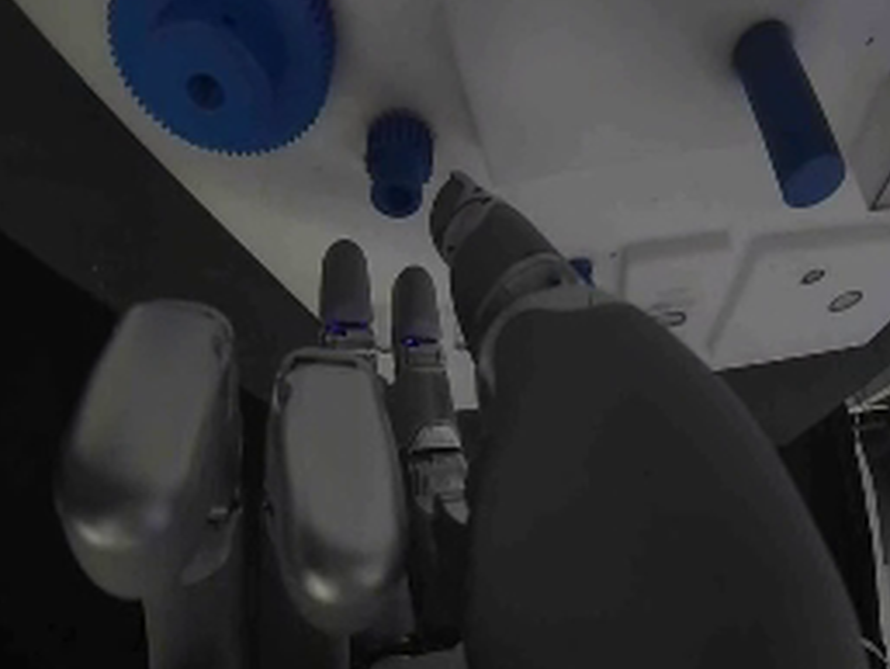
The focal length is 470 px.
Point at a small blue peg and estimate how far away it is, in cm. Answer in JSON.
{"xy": [396, 164], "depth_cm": 12.8}
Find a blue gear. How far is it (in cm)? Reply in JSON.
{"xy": [226, 15], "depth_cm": 8.4}
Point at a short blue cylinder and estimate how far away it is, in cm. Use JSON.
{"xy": [784, 109], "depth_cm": 9.0}
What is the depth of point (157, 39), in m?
0.082
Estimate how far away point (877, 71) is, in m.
0.115
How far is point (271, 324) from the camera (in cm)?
24.4
